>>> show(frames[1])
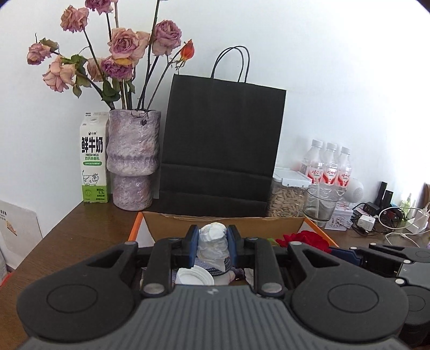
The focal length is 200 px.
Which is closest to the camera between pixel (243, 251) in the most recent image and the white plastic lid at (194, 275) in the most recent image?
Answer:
It's pixel (243, 251) in the most recent image.
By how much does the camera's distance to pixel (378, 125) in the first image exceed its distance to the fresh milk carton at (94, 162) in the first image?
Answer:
by 0.102 m
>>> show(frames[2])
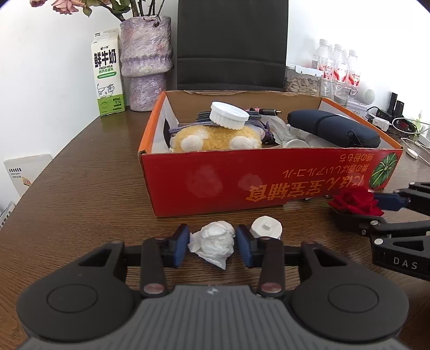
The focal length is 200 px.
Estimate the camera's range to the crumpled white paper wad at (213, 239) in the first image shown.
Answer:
The camera is 0.138 m from the crumpled white paper wad at (213, 239) in the first image shown.
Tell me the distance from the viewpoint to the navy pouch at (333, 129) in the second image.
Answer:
About 0.203 m from the camera.
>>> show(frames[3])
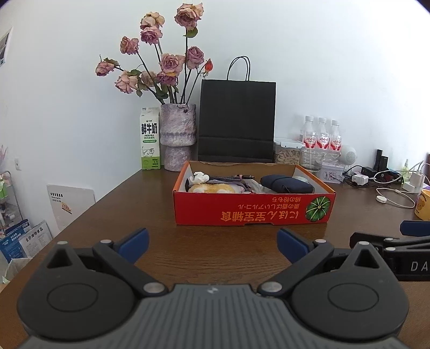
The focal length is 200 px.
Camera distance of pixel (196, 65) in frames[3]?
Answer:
Looks like 0.543 m.
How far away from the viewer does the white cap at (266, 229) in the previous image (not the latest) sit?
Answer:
Somewhere near 0.164 m.
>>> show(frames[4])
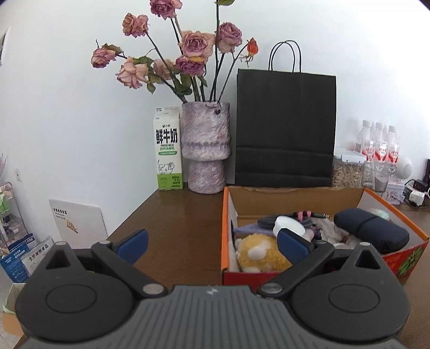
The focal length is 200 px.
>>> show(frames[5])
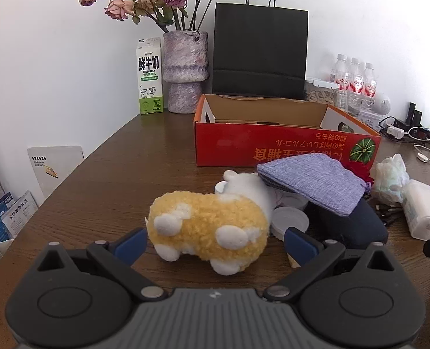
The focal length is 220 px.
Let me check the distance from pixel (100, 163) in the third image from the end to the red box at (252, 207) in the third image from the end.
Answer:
About 0.796 m.
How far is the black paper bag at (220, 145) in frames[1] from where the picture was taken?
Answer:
0.429 m or so.
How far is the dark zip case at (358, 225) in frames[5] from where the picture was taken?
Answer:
The camera is 0.179 m from the dark zip case at (358, 225) in frames[5].
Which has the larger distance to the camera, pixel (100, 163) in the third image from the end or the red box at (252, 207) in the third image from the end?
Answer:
My answer is pixel (100, 163) in the third image from the end.
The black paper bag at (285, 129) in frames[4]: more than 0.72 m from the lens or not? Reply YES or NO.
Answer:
NO
